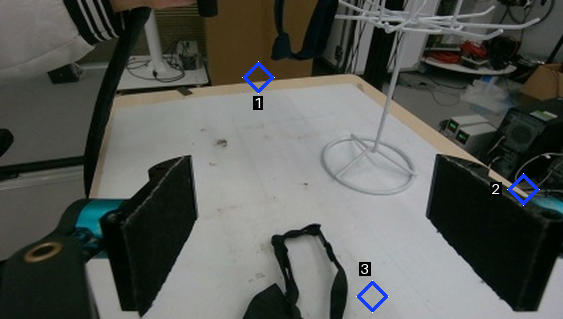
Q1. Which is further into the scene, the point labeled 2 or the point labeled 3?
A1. point labeled 2

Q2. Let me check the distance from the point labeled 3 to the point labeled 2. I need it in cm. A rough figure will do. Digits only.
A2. 152

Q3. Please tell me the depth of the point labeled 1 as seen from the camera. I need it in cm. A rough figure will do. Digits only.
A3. 211

